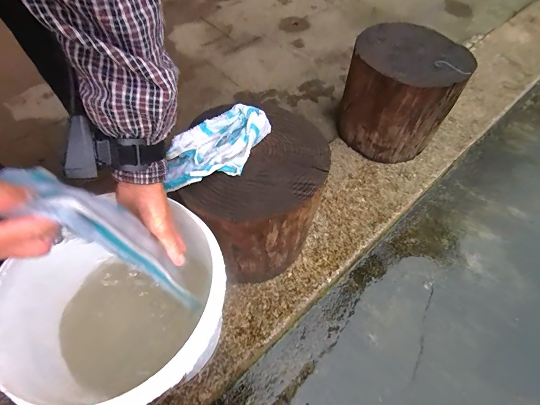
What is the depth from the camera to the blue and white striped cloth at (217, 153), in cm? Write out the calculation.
Edges: (163, 182), (271, 127)
Actual size parallel to the image plane: about 18.6 cm
Apparent size = sqrt((271 - 163)^2 + (182 - 127)^2) = 121 px
Focal length: about 290 px
Depth = focal length * actual size / apparent size = 290 * 18.6 / 121 = 44.6 cm
